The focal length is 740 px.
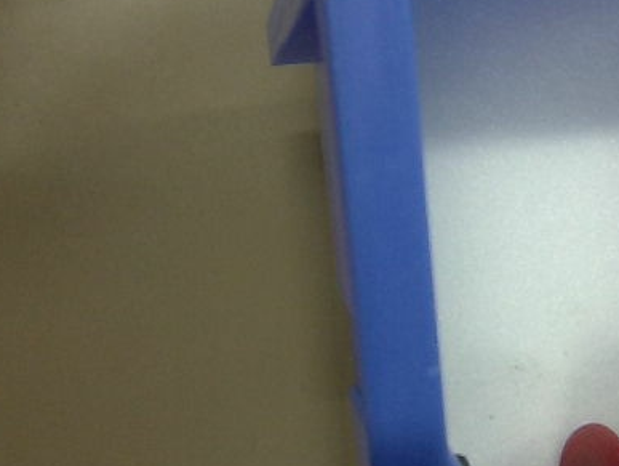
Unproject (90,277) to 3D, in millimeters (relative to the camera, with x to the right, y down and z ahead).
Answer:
(-85, 17, 296)

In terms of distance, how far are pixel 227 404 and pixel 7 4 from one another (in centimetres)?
17.6

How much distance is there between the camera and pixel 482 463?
24.4 centimetres

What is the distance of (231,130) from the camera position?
292mm

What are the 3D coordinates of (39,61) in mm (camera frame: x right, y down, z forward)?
(-102, -65, 289)

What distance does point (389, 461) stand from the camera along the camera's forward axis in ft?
0.34

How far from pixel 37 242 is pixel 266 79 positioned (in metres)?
0.11

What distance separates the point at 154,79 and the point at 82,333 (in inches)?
4.07

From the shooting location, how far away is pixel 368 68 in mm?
97

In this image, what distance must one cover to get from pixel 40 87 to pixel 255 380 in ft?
0.46

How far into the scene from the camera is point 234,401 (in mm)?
303

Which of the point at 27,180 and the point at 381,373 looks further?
the point at 27,180

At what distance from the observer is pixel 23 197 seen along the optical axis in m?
0.29

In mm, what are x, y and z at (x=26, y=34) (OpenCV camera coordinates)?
(-106, -75, 288)

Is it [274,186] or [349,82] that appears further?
[274,186]

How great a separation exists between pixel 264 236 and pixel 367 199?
200mm

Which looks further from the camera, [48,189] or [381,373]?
[48,189]

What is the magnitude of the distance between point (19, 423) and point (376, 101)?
0.844 feet

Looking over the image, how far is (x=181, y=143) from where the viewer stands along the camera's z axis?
292 millimetres

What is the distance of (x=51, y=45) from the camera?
28.8 cm

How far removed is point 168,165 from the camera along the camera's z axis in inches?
11.52
